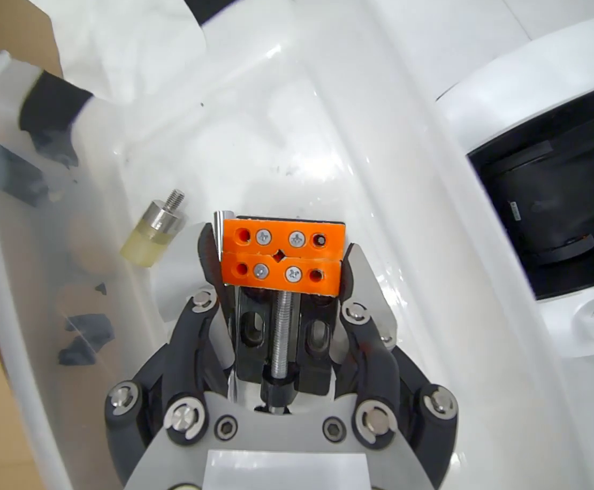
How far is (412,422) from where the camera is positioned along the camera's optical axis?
0.231 ft

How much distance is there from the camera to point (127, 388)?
70 millimetres

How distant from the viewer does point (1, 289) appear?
10.4 centimetres

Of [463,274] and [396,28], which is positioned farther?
[396,28]

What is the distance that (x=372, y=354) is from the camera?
7.7 centimetres

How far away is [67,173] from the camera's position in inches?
6.35

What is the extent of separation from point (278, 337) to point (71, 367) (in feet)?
0.363

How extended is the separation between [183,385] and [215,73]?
0.213 m

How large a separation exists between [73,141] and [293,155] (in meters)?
0.166

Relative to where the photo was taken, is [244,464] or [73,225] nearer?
[244,464]

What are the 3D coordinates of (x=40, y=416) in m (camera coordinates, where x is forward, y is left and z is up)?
(0.098, 0.117, -0.079)

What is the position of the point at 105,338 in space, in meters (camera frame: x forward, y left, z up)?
(0.143, 0.116, -0.057)

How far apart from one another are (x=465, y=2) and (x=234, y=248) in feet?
3.632

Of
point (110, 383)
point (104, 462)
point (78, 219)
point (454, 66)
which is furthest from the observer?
point (454, 66)

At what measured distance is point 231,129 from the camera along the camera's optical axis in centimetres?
18.6

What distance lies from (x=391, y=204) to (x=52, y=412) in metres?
0.212

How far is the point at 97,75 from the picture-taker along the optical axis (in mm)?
213

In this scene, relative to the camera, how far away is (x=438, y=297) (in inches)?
6.20

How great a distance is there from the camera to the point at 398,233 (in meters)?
0.164

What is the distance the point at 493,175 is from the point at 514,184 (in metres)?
0.040

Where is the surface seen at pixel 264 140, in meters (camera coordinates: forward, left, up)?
(0.181, 0.023, 0.074)

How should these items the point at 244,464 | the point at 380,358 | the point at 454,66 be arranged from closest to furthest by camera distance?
the point at 244,464 < the point at 380,358 < the point at 454,66
